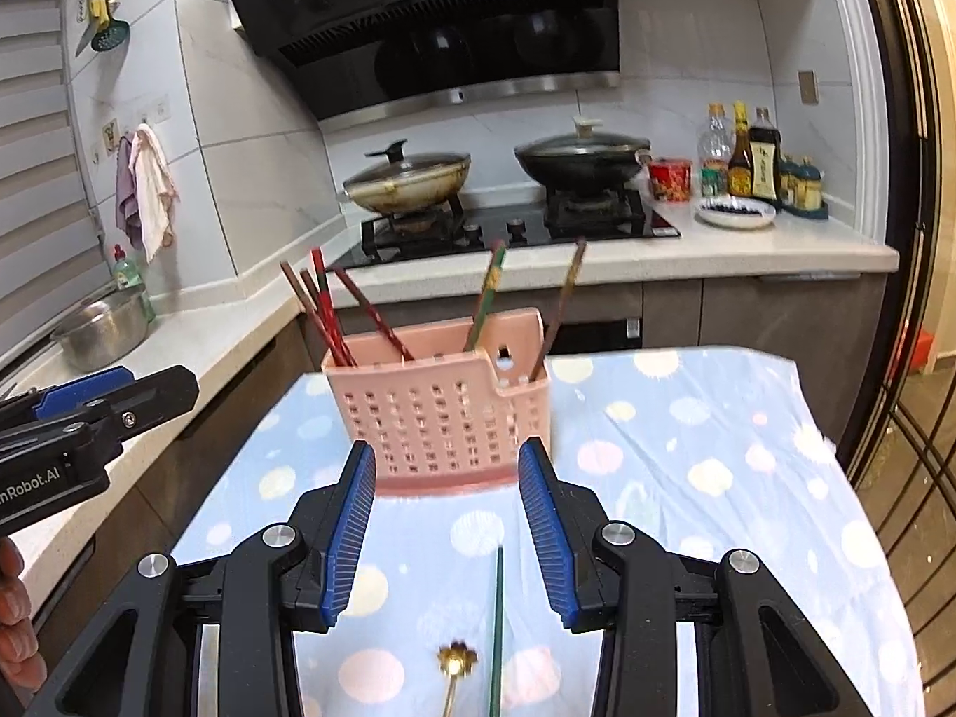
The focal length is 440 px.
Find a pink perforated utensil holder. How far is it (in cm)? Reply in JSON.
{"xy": [445, 420], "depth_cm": 36.0}
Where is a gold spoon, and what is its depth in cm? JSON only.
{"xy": [457, 660], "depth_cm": 23.9}
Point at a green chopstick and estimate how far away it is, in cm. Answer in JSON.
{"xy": [496, 651], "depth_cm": 24.8}
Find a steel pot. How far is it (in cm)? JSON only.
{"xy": [585, 164], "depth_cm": 80.1}
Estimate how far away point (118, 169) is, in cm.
73.4
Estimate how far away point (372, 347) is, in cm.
39.6
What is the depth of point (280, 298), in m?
0.846
